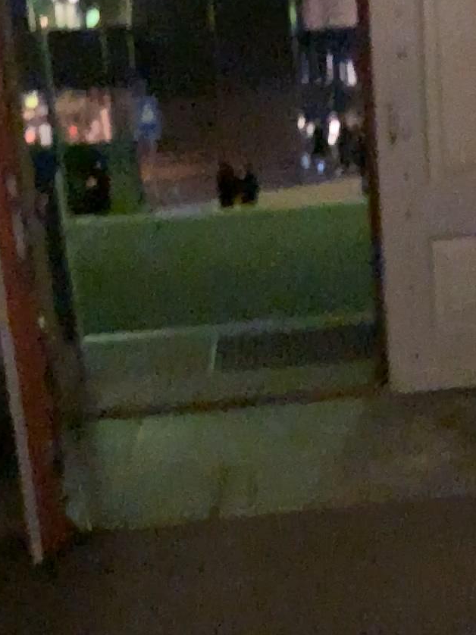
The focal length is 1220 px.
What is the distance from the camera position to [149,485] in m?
4.37

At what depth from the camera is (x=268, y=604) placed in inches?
132

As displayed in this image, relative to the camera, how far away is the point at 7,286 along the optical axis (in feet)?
11.6

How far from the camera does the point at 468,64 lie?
189 inches

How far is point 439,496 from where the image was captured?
13.2 feet

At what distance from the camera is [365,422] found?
4844mm
